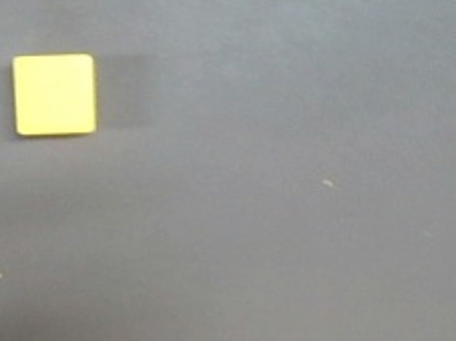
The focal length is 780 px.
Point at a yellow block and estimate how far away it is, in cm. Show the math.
Location: (51, 83)
Edges: (52, 54), (57, 134)
Apparent size = sqrt((57 - 52)^2 + (134 - 54)^2) = 80 px
Real size: about 5.1 cm
Distance = focal length * real size / apparent size = 780 * 5.1 / 80 = 49.7 cm
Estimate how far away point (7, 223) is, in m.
0.558
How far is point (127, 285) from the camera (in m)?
0.565
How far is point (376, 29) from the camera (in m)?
0.528
